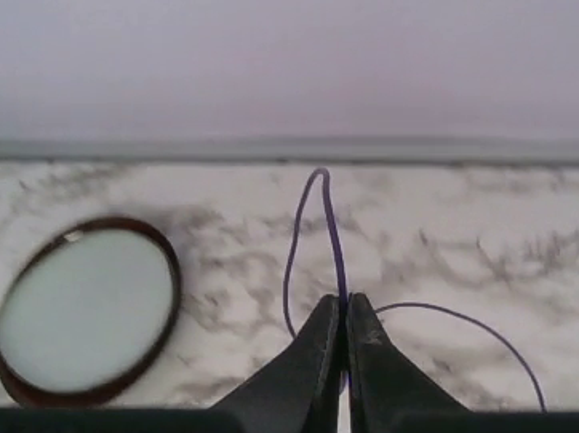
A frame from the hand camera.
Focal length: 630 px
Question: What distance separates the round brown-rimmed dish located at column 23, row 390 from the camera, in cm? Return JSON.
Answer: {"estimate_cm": 58.0}

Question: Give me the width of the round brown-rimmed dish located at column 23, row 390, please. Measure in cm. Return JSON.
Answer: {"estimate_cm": 20.5}

